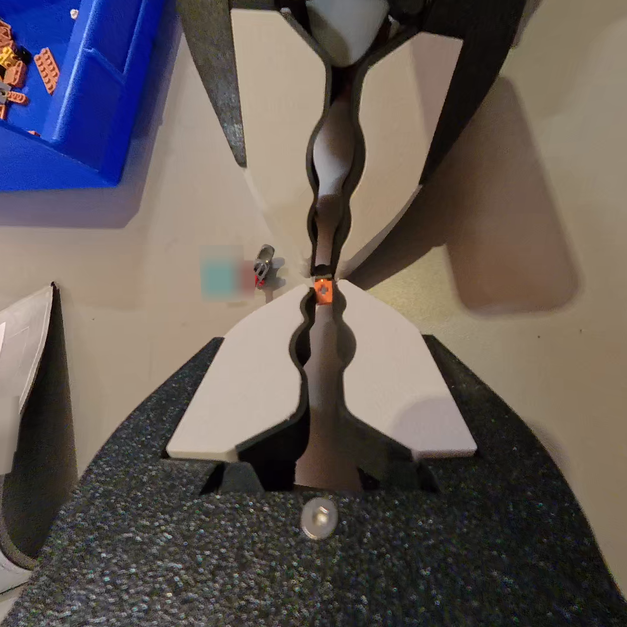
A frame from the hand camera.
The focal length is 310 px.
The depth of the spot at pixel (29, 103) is 10.4 inches.
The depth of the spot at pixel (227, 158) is 7.7 inches.
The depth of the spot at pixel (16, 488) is 7.9 inches.
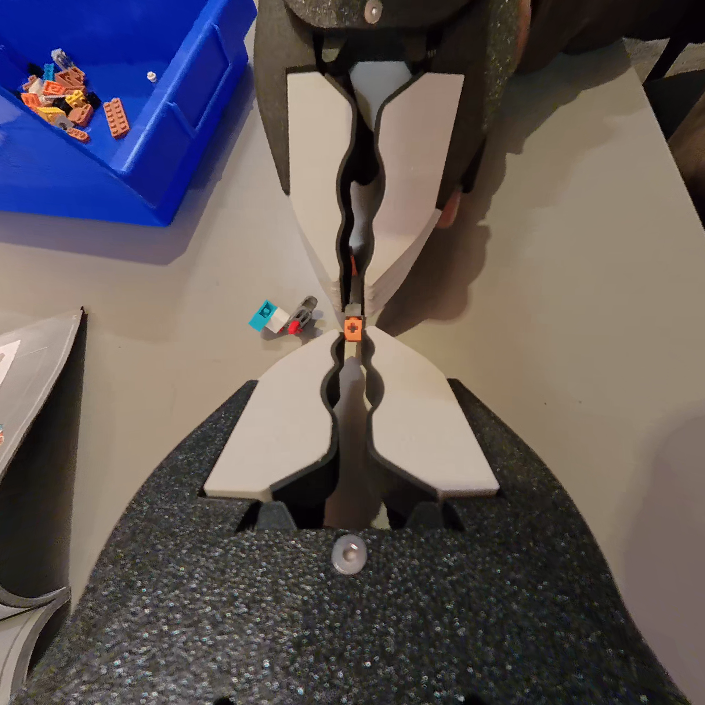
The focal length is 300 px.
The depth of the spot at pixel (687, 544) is 4.6 inches.
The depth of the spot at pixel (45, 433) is 7.1 inches.
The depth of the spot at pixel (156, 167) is 7.2 inches.
